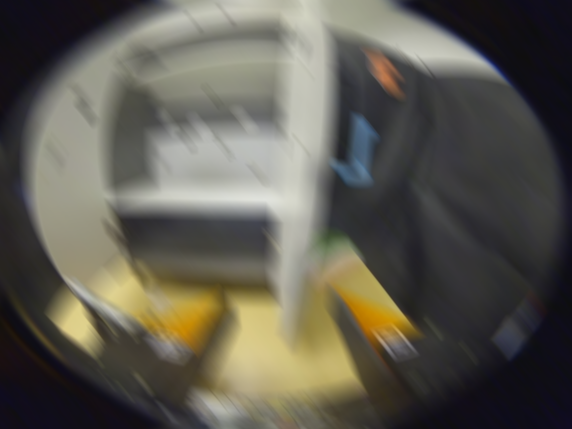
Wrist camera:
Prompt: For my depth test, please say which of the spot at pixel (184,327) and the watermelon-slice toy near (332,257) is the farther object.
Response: The watermelon-slice toy near (332,257), it's more distant.

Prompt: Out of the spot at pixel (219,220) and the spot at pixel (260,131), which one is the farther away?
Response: The spot at pixel (219,220) is further away.

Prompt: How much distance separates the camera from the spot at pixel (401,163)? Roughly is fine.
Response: Depth: 760 mm.

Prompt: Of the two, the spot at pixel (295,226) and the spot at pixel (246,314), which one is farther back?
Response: The spot at pixel (246,314) is further away.

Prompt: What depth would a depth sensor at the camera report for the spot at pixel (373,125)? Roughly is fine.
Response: 694 mm from the camera.

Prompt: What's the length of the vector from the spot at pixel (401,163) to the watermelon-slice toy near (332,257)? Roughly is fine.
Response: About 605 mm.

